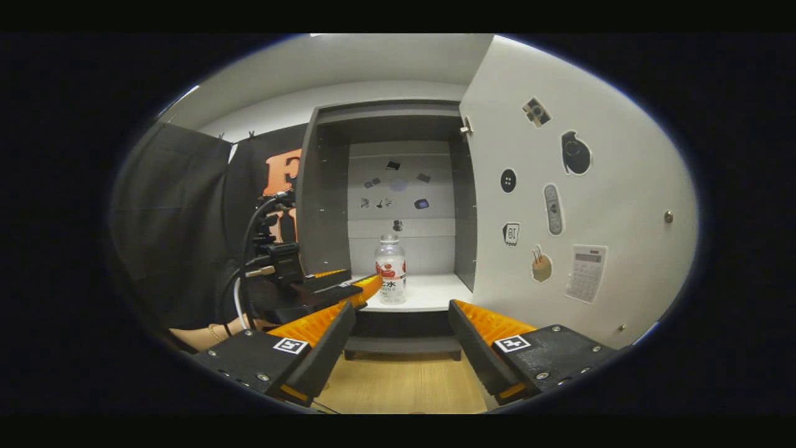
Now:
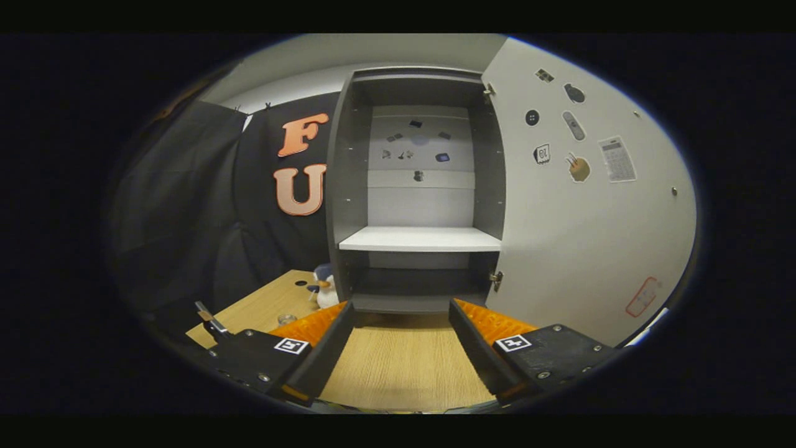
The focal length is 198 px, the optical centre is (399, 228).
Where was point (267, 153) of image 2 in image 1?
[253, 190]
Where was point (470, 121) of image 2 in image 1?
[451, 158]
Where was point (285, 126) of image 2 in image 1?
[268, 160]
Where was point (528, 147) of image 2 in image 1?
[499, 219]
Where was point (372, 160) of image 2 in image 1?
[351, 209]
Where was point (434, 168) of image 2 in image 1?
[413, 217]
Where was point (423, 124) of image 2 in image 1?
[402, 166]
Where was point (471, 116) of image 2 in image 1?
[452, 151]
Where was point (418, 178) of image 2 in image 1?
[397, 227]
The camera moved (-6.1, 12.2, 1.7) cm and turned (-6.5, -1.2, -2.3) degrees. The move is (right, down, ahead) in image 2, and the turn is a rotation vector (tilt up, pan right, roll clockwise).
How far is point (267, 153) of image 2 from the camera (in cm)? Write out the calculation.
In image 1: (253, 190)
Lens distortion: too large to triangulate
Estimated depth ≈ 93.3 cm
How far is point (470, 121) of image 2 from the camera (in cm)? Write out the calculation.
In image 1: (451, 158)
Lens distortion: too large to triangulate
Estimated depth ≈ 67.5 cm
